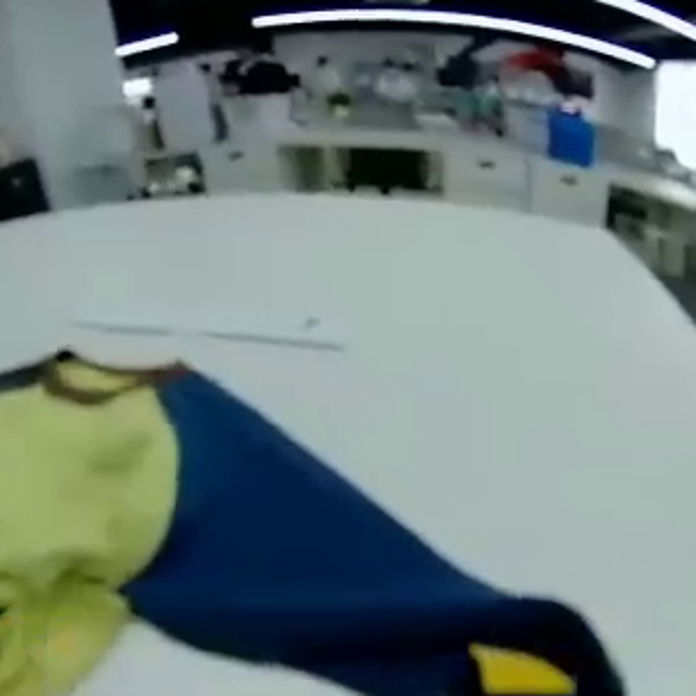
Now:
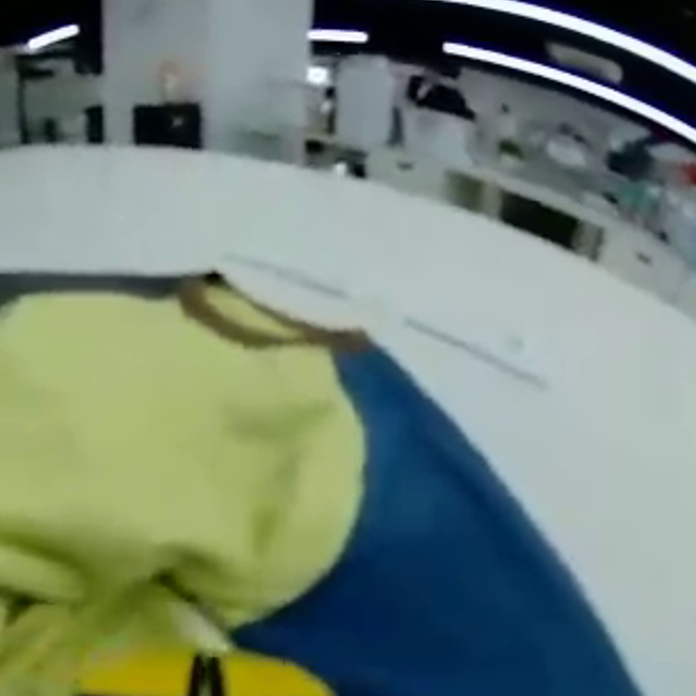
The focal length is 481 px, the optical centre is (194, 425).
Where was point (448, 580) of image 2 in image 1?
[254, 522]
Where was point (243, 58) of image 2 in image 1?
[62, 100]
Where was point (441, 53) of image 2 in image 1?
[252, 29]
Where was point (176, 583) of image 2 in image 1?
[80, 574]
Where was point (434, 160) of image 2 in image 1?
[263, 141]
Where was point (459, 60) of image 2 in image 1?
[271, 30]
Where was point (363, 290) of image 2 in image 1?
[183, 322]
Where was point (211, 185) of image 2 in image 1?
[57, 248]
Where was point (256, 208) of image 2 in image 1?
[93, 269]
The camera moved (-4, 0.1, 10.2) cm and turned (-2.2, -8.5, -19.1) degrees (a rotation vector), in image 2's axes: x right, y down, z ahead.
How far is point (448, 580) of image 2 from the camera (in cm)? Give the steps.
Match in image 1: (254, 522)
Lens distortion: too large to triangulate
Depth ≈ 15.1 cm
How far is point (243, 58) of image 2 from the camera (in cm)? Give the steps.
Match in image 1: (62, 100)
Lens distortion: too large to triangulate
Depth ≈ 222.3 cm
